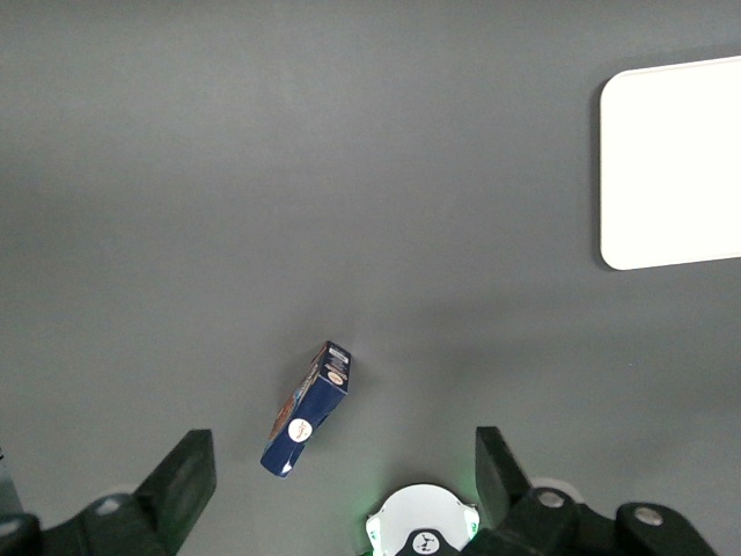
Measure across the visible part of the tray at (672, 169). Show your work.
Actual size ≈ 26.6 cm
Edges: (669, 65), (669, 264)
Apparent size = 264 - 65 = 199 px
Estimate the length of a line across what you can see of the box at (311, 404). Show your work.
Actual size ≈ 19.4 cm
Edges: (269, 472), (345, 351)
Apparent size = √((345 - 269)² + (472 - 351)²) = 143 px
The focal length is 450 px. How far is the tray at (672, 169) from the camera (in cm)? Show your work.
Depth = focal length × actual size / apparent size = 450 × 26.6 / 199 = 60.2 cm
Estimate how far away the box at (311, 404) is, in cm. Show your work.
Depth = focal length × actual size / apparent size = 450 × 19.4 / 143 = 61.0 cm
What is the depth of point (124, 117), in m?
0.597
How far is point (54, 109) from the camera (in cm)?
59.5
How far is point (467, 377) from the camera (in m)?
0.692
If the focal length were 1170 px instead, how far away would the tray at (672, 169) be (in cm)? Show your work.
Depth = focal length × actual size / apparent size = 1170 × 26.6 / 199 = 156.4 cm
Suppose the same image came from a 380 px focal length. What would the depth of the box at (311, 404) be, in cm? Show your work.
Depth = focal length × actual size / apparent size = 380 × 19.4 / 143 = 51.6 cm
